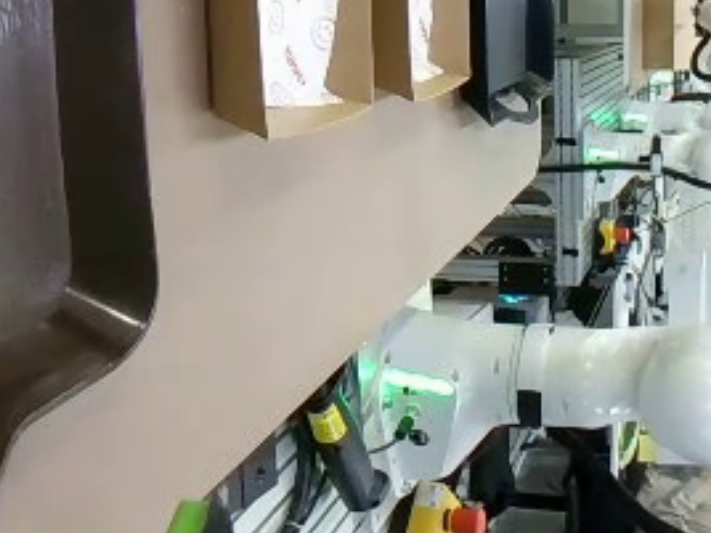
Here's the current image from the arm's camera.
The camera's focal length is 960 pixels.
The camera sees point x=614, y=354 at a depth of 100.5cm.
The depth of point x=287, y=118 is 49.1cm.
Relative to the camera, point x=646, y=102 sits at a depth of 293.3cm.
